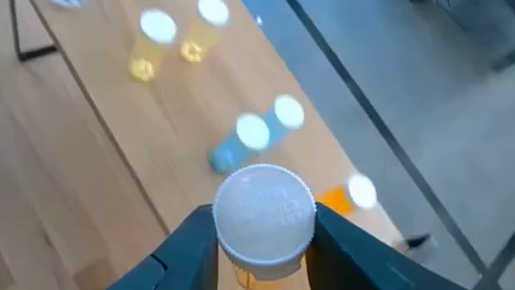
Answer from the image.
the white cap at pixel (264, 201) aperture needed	2.5cm.
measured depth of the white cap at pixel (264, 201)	9.5cm.
